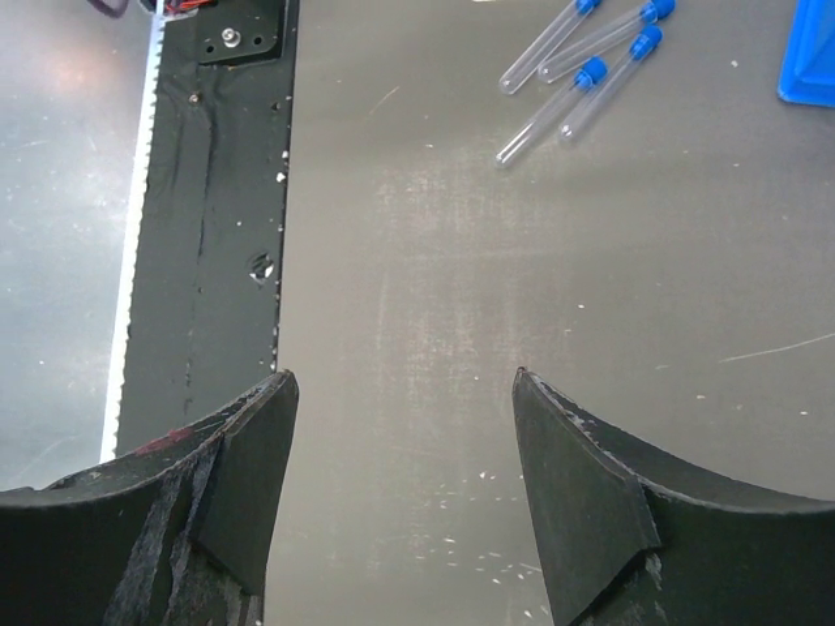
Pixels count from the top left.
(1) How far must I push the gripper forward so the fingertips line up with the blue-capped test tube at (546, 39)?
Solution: approx. 26.6 centimetres
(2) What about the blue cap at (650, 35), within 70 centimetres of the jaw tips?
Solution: yes
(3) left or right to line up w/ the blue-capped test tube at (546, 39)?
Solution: right
